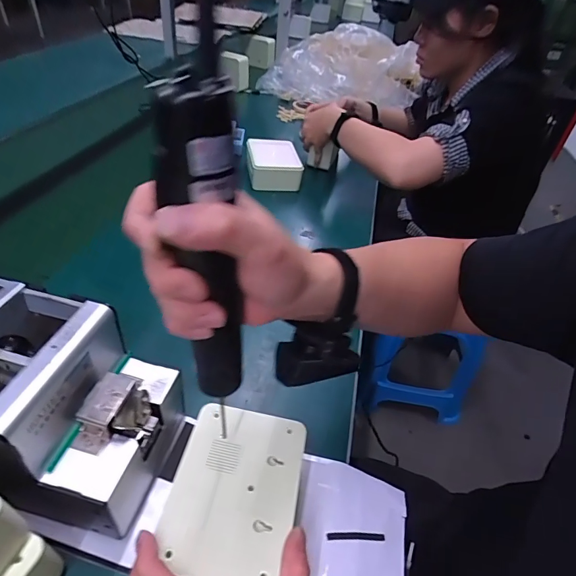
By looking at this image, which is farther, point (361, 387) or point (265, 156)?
point (361, 387)

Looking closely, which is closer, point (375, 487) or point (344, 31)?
point (375, 487)

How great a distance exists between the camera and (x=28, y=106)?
1.246 m

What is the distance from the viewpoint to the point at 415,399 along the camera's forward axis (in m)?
1.200

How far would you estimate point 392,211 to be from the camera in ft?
3.361

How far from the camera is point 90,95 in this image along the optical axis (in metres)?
1.234

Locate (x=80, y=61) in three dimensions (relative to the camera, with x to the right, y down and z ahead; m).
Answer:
(-0.641, -0.698, 1.218)

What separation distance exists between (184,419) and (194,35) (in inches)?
88.10

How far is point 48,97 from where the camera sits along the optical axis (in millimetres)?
1238

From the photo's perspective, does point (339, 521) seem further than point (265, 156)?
No

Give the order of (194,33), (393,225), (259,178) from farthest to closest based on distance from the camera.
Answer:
1. (194,33)
2. (393,225)
3. (259,178)

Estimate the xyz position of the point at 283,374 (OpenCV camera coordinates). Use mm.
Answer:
(-4, 65, 297)

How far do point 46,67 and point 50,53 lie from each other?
4.3 centimetres

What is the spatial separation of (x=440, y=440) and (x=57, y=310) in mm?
1278

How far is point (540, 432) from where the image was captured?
125.9 cm

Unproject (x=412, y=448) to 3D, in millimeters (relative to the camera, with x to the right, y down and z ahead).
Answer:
(408, 527, 1298)

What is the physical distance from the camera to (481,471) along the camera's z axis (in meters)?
1.286

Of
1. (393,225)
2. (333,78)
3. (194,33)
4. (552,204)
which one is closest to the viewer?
(393,225)

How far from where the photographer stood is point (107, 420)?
1.010ft

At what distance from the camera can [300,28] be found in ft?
6.747

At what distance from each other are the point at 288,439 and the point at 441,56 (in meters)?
0.725

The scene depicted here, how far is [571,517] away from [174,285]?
415mm

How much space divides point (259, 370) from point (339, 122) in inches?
20.51
